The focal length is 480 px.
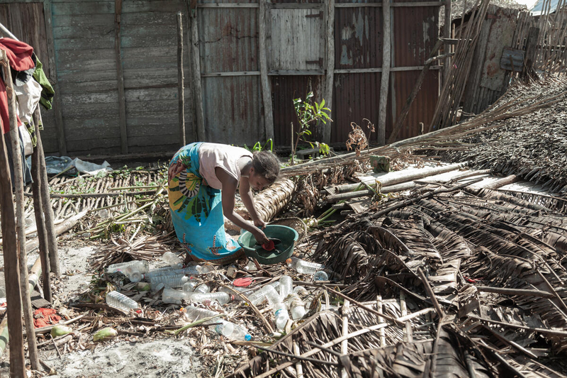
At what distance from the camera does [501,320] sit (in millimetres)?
2475

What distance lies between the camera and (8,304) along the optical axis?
8.02 feet

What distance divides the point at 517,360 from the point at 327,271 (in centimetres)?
199

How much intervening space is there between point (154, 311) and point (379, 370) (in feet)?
6.52

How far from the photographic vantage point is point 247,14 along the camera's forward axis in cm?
808

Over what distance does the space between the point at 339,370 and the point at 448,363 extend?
0.48 metres

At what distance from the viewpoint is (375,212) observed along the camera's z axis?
4.64 metres

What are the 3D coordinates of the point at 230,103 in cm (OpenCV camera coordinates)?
(-91, -149, 839)

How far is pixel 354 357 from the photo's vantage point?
84.8 inches

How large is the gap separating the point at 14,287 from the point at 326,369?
63.1 inches

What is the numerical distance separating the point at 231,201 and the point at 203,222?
0.50 metres

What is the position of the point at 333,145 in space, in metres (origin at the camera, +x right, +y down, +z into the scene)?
(0.91, -0.80, 8.83)

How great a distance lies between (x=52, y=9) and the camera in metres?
7.64

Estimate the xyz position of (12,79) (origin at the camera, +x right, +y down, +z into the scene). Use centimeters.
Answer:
(-166, -67, 297)

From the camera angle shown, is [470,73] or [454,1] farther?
[454,1]

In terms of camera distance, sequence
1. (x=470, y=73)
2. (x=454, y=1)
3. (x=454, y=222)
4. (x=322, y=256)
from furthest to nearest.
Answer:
1. (x=454, y=1)
2. (x=470, y=73)
3. (x=322, y=256)
4. (x=454, y=222)

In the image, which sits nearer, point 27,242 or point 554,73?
point 27,242

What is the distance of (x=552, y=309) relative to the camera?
97.9 inches

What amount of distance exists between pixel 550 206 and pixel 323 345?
3288mm

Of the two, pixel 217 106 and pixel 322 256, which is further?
pixel 217 106

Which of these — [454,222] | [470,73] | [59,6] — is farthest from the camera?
[470,73]

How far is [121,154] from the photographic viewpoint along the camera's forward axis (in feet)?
26.6

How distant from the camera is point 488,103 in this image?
9.20 meters
